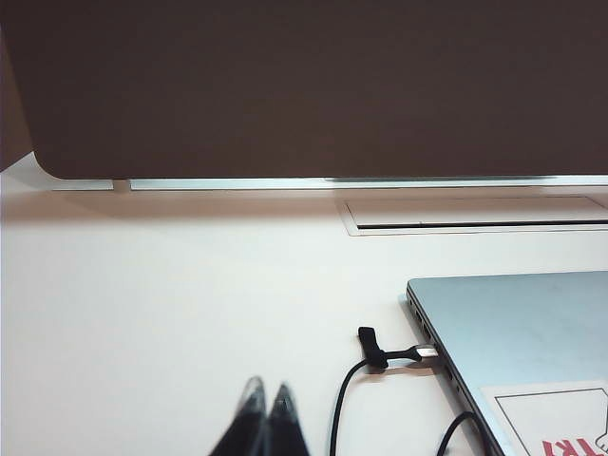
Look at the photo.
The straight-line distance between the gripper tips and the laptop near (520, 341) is twelve inches.
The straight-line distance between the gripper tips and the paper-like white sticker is ten inches.
